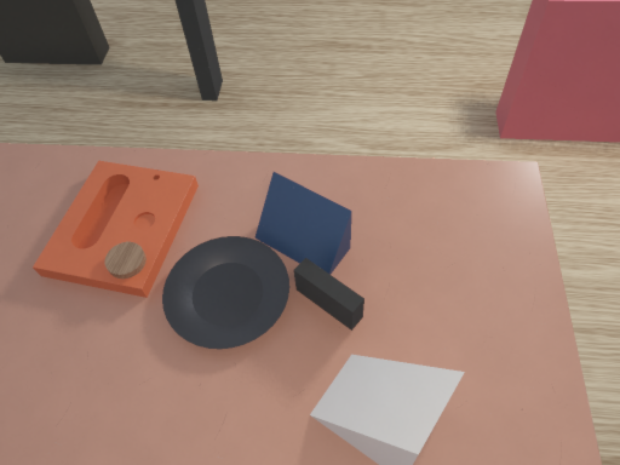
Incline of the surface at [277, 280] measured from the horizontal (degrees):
16
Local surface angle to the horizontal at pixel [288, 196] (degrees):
56
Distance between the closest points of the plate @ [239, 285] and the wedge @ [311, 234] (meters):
0.016
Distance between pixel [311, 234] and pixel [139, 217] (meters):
0.262
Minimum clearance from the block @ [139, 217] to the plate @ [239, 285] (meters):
0.022
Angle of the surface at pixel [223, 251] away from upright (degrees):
71
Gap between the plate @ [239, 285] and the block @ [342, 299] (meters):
0.008
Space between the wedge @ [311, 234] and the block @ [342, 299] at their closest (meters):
0.013
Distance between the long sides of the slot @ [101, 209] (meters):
0.041
